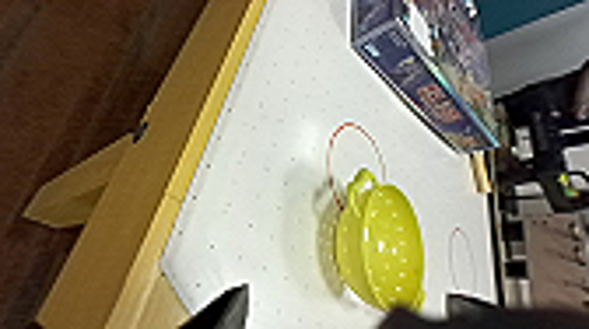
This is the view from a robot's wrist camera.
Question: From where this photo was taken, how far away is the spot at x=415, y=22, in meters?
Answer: 0.438 m

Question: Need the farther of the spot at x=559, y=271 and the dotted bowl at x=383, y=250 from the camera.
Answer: The spot at x=559, y=271

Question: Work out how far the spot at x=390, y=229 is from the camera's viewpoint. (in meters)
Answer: 0.353 m

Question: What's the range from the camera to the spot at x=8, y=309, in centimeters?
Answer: 69.4 cm

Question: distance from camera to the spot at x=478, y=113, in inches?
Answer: 22.6 in

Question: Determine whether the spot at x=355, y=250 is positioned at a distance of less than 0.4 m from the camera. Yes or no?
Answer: Yes

